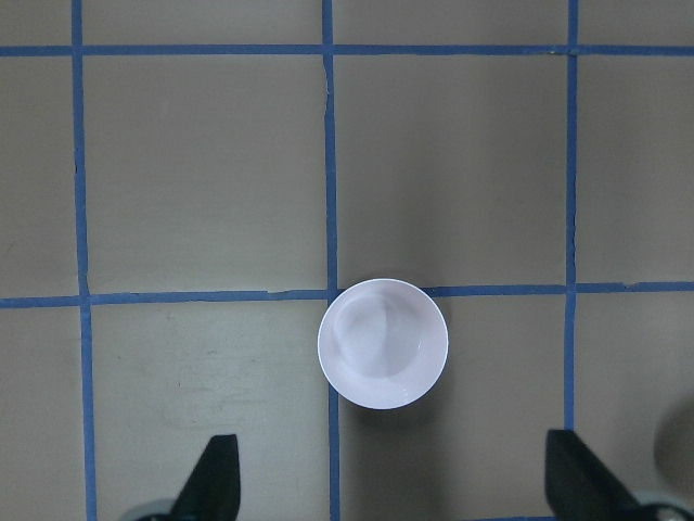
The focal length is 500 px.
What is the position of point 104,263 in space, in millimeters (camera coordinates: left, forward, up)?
(237, 486, -1)

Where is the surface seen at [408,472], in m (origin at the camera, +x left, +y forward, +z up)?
(-0.059, 0.505, -0.211)

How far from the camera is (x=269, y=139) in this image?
0.49 metres

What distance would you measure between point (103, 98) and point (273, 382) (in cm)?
31.9

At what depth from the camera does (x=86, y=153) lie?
0.48 m

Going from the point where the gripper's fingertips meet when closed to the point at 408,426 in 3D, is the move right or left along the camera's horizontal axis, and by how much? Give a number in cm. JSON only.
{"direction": "right", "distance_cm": 4.6}

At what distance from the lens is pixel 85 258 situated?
0.48 meters

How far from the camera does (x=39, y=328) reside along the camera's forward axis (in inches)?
19.09

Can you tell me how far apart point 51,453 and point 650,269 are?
622 mm

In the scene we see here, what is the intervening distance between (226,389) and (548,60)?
0.46m

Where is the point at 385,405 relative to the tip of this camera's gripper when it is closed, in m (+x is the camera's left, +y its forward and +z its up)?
(-0.020, 0.296, -0.072)

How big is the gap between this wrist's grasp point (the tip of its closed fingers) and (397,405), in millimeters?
305

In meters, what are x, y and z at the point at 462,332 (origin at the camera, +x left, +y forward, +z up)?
(-0.113, 0.503, -0.070)

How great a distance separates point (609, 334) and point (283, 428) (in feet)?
1.12

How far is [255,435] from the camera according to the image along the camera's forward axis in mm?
497

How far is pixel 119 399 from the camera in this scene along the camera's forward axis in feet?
1.61

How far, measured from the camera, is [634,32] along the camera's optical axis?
0.50 m

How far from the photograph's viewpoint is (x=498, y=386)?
1.662ft

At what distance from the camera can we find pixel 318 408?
499mm

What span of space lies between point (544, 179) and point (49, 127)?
0.48 m

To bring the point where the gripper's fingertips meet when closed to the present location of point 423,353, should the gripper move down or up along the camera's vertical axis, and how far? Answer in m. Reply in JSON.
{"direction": "down", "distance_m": 0.030}

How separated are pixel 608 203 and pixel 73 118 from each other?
53.1 centimetres
